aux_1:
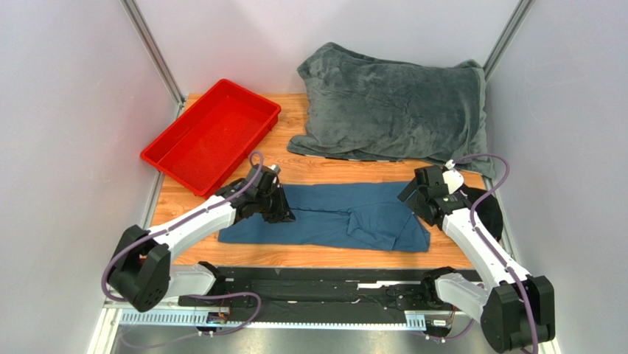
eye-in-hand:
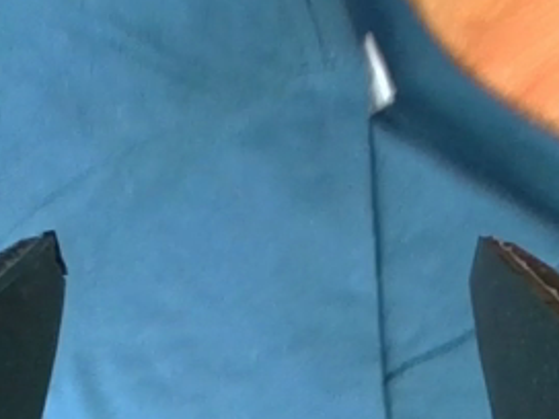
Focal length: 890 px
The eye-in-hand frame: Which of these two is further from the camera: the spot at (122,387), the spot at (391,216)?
The spot at (122,387).
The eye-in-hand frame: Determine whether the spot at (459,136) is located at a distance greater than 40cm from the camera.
No.
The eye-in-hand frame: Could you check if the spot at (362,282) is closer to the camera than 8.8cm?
No.
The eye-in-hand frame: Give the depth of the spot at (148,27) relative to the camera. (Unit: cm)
Approximately 20.6cm.
